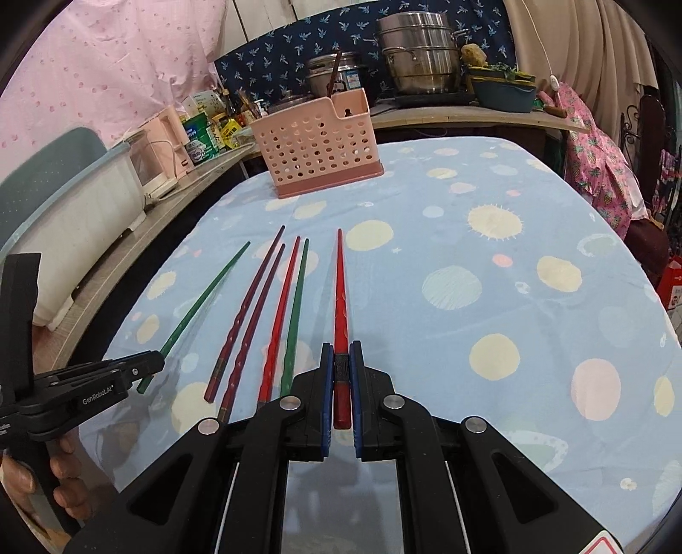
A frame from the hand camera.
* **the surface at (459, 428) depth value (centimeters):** 6.2
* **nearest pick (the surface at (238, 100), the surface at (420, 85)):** surface at (420, 85)
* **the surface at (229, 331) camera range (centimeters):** 23.0
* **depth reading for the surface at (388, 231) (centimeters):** 27.3
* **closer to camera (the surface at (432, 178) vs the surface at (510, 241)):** surface at (510, 241)
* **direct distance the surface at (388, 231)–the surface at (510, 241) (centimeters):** 12.8
